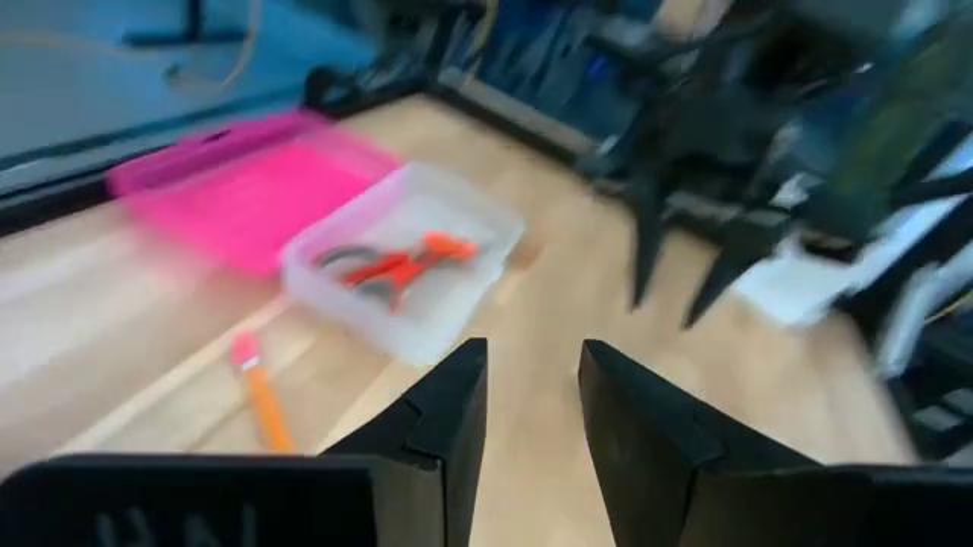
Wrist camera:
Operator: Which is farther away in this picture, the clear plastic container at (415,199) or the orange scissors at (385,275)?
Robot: The clear plastic container is further.
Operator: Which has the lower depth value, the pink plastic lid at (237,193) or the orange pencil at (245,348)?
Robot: The nearer one is the orange pencil.
